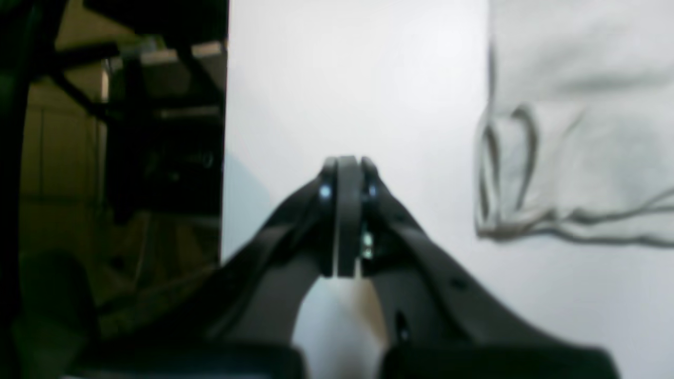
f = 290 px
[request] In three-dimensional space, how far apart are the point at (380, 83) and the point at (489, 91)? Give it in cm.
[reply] 7.3 cm or so.
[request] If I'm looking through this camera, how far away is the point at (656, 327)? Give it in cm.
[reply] Approximately 15.5 cm.
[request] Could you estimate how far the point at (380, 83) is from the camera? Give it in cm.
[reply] Roughly 21.0 cm.
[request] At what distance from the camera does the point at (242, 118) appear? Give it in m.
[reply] About 0.255 m from the camera.
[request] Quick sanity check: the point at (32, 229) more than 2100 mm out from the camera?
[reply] no
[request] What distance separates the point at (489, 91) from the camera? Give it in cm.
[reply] 18.5 cm, roughly.
